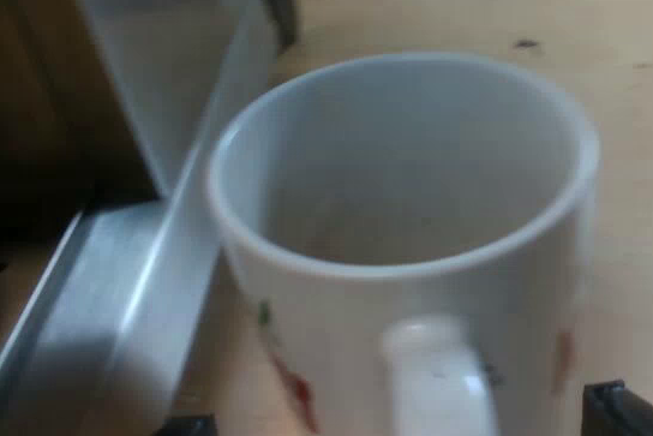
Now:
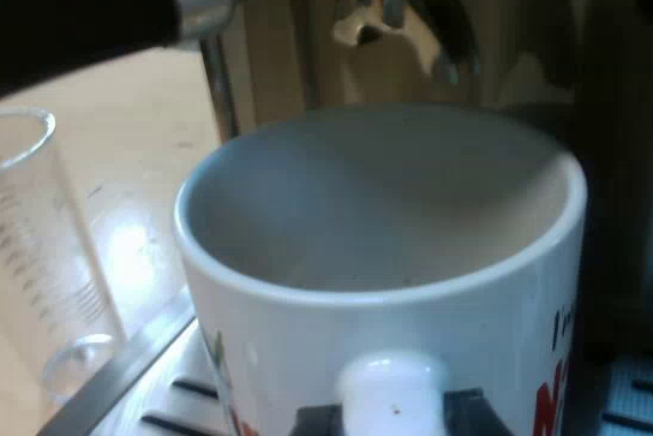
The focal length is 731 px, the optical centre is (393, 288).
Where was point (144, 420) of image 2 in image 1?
out of view
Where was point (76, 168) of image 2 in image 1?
out of view
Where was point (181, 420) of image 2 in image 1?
out of view
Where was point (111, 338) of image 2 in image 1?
out of view
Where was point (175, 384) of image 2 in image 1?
out of view
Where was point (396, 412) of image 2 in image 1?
moved
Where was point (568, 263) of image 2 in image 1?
moved
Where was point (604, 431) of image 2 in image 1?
out of view
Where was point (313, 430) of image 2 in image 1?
on the gripper
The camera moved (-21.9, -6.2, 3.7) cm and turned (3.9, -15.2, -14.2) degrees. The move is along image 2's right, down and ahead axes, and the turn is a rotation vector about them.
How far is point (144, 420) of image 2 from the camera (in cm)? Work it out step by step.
Match in image 1: out of view, so can't triangulate
Estimated depth ≈ 22.8 cm
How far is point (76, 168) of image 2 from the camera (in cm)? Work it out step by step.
Match in image 1: out of view, so can't triangulate
Estimated depth ≈ 47.8 cm
